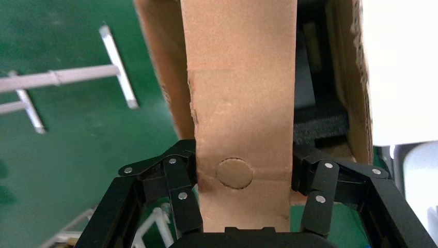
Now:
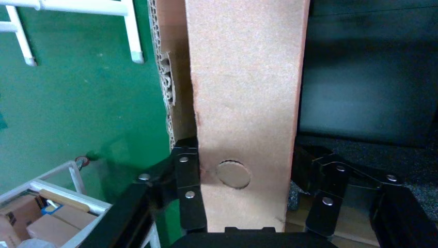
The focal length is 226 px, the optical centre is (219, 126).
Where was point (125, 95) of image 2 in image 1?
[127, 139]
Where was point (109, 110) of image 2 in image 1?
[116, 155]
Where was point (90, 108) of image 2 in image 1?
[98, 158]
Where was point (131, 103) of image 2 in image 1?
[134, 145]
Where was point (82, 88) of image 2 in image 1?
[89, 142]
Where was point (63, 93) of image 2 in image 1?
[72, 151]
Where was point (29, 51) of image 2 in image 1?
[39, 121]
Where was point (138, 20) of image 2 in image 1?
[128, 76]
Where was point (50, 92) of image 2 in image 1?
[61, 153]
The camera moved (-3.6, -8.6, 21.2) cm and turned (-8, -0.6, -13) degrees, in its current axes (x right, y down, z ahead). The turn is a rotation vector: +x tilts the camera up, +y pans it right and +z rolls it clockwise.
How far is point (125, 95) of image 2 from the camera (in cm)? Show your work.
In image 1: (127, 139)
Lens distortion: small
Without the rotation = (127, 139) rotated by (8, 0.6, 13) degrees = (132, 87)
Shift in y = 87 − 95 = -8 px, too small to triangulate
Depth by eye ≈ 140.5 cm
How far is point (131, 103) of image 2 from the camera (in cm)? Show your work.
In image 1: (134, 145)
Lens distortion: small
Without the rotation = (134, 145) rotated by (8, 0.6, 13) degrees = (138, 94)
Shift in y = 94 − 103 = -9 px, too small to triangulate
Depth by eye ≈ 141.1 cm
